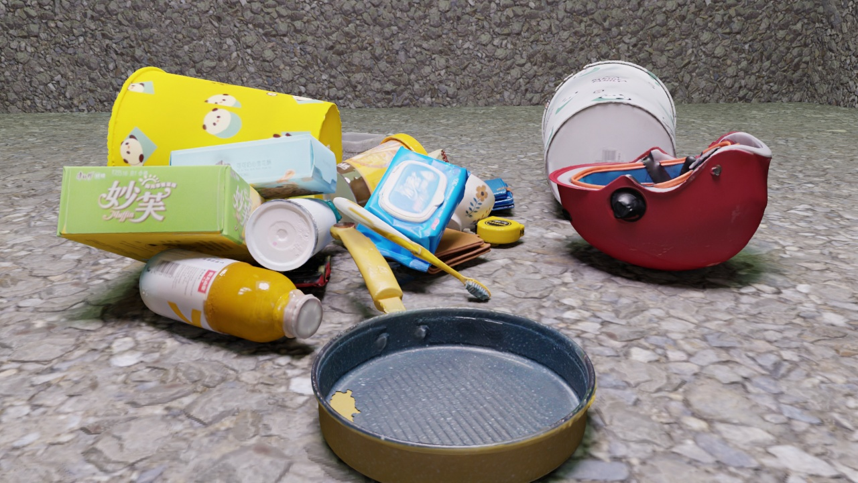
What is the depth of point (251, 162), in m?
0.673
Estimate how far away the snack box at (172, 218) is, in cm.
65.7
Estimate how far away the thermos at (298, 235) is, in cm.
67.3
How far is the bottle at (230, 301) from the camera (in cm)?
56.3
